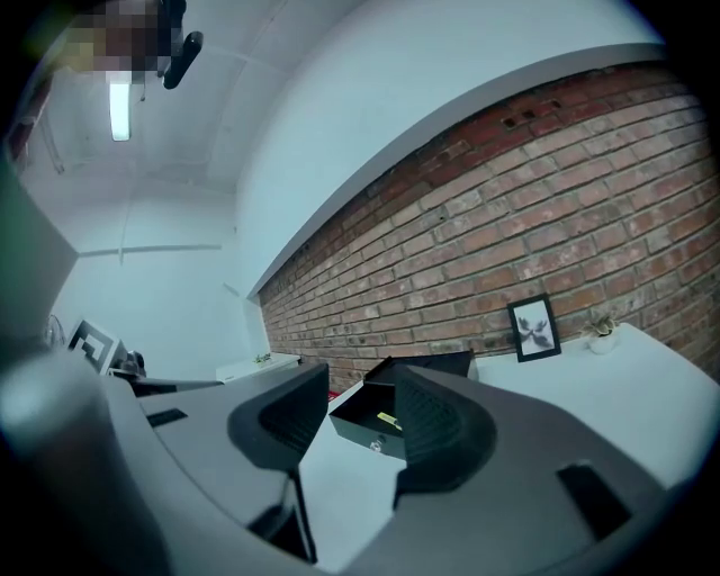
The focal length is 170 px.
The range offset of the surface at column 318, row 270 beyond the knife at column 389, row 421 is 64cm.
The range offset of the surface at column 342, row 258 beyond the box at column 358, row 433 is 54cm.
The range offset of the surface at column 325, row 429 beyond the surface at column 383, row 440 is 11cm.
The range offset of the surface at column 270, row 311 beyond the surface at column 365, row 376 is 117cm.
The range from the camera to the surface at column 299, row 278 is 108cm.
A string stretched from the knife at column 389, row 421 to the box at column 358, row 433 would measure 8cm.
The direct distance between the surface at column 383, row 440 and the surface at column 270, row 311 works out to 165cm.
